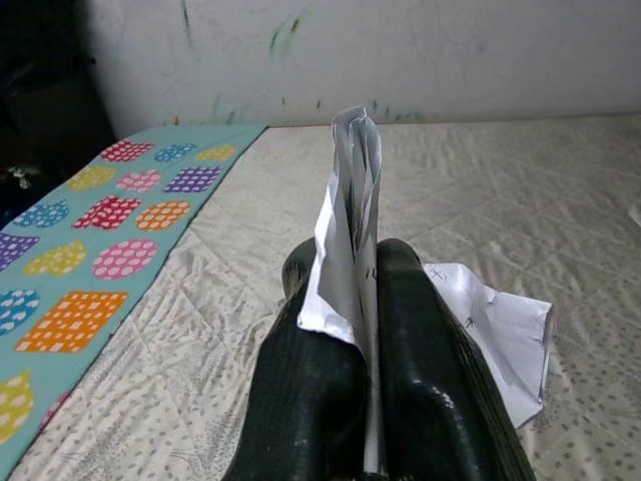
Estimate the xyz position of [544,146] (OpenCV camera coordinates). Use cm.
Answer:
(58.1, -23.4, 105.0)

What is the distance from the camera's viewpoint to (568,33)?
1.100 meters

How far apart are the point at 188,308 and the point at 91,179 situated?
0.665m

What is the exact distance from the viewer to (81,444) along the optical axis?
51.7 centimetres

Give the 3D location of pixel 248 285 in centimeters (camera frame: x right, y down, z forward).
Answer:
(-12.6, 8.5, 73.3)

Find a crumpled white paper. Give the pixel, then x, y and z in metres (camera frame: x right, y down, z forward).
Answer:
(350, 199), at (0.007, -0.008, 0.087)

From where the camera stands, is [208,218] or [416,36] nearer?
[208,218]

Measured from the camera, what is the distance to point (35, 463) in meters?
0.504

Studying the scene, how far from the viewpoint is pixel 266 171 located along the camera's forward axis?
1099 millimetres

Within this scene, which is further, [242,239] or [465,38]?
[465,38]

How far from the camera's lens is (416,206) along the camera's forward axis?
0.882m

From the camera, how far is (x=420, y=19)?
3.781ft

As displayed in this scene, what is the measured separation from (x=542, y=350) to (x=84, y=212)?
43.40 inches

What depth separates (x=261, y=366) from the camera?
63 mm

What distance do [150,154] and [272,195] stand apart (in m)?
0.503

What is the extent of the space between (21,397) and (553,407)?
0.711 meters

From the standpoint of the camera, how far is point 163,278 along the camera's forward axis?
2.556 ft
